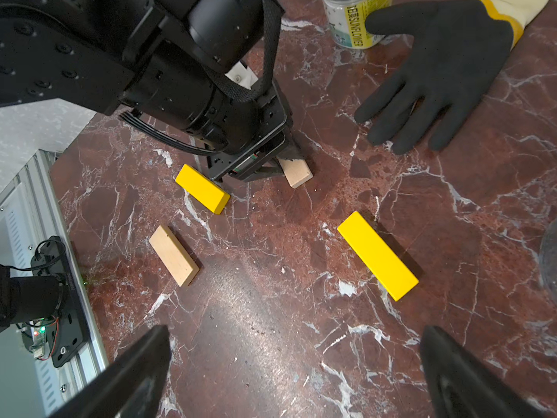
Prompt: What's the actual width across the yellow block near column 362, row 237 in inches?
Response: 1.1 in

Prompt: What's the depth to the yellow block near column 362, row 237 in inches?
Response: 11.2 in

